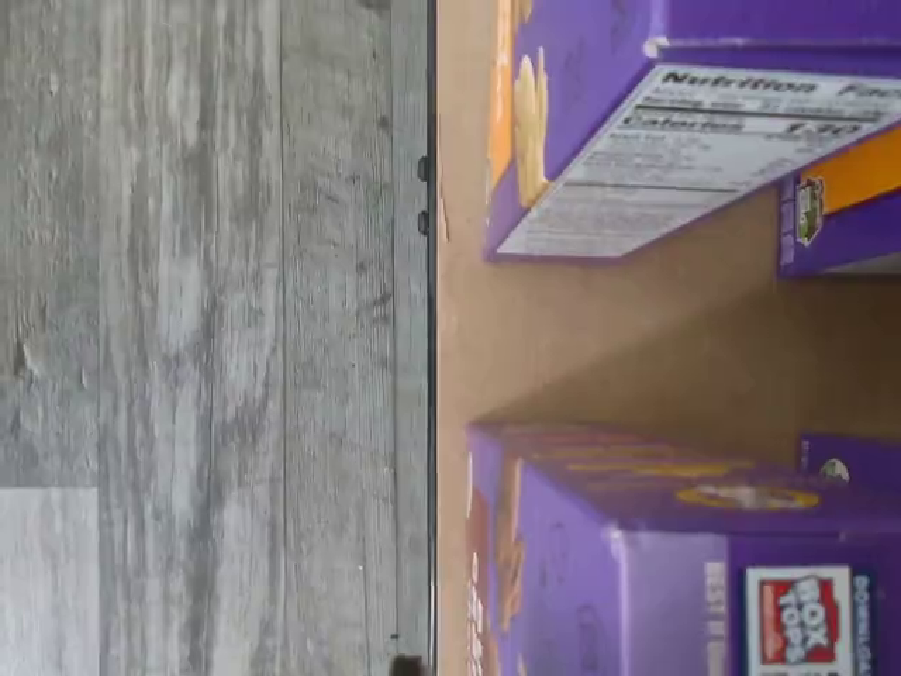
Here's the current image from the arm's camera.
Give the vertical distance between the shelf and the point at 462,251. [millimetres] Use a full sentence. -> The point at 462,251 is 0 mm above the shelf.
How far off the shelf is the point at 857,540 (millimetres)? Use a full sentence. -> The point at 857,540 is 199 mm above the shelf.
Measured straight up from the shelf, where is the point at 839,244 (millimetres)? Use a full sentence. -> Relative to the shelf, the height of the point at 839,244 is 40 mm.
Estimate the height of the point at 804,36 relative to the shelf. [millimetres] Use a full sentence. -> Measured up from the shelf, the point at 804,36 is at 201 mm.
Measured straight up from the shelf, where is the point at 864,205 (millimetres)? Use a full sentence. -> Measured up from the shelf, the point at 864,205 is at 53 mm.
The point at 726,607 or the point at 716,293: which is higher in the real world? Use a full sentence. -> Of the point at 726,607 and the point at 716,293, the point at 726,607 is higher.
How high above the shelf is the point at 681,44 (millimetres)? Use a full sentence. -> The point at 681,44 is 200 mm above the shelf.
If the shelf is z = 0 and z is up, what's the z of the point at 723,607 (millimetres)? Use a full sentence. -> Relative to the shelf, the height of the point at 723,607 is 201 mm.
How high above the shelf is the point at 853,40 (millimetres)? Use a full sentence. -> Measured up from the shelf, the point at 853,40 is at 200 mm.
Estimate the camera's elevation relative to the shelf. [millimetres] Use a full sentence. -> The camera is 301 mm above the shelf.
